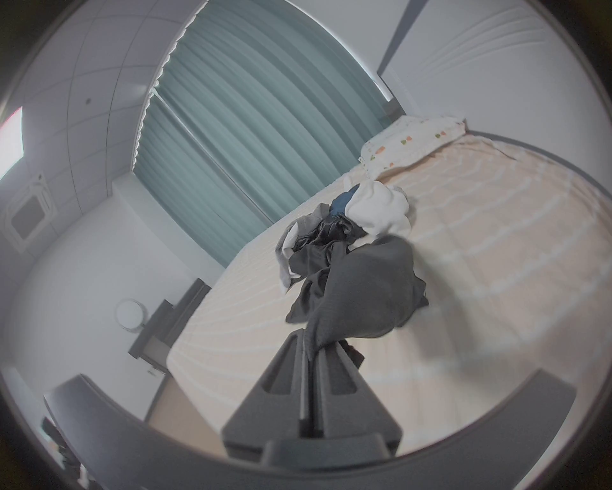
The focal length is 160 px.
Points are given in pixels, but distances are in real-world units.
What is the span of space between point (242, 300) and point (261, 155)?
145.5cm

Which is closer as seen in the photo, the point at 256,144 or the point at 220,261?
the point at 256,144

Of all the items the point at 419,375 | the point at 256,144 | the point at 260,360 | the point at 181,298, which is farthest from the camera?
the point at 181,298

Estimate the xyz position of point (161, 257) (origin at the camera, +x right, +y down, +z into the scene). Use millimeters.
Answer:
(-2498, 211, 2309)

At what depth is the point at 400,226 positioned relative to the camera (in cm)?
31.8

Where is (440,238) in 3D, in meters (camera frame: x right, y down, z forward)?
(0.247, -0.012, 0.252)

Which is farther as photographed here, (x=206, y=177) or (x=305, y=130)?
(x=206, y=177)

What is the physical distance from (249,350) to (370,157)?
2.740 ft

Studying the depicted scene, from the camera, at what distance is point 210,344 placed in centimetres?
58.3

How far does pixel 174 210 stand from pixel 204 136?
5.004 feet

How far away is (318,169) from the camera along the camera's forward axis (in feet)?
5.022

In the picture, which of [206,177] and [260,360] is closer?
[260,360]

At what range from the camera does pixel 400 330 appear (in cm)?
19.7

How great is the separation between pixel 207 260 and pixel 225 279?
6.175 feet

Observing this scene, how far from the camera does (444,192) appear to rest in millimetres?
315

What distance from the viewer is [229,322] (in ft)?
2.020

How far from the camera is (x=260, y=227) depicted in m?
2.164

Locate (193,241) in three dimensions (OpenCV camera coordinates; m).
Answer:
(-2.051, -0.062, 2.662)

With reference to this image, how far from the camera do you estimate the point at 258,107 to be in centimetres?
124.6

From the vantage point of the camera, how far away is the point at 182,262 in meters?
2.423

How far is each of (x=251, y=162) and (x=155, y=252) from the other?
7.670 feet

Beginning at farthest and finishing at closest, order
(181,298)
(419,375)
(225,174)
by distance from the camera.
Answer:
(181,298) > (225,174) > (419,375)

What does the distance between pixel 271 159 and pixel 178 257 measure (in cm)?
227.1
